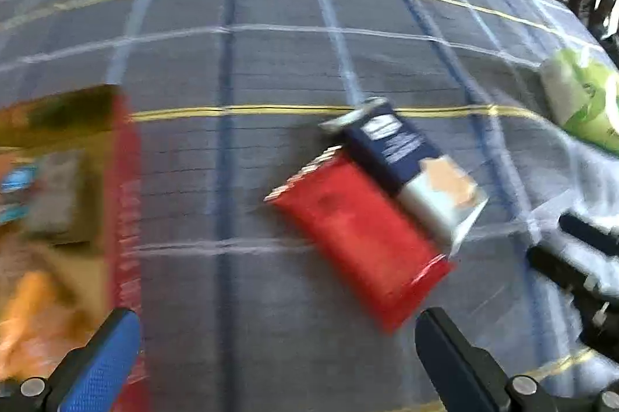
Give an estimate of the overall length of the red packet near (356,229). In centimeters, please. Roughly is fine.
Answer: It measures roughly 11 cm.
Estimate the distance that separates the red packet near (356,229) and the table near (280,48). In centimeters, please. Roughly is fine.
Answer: Best guess: 18 cm.
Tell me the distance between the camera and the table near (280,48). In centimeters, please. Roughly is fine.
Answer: It's roughly 30 cm from the lens.
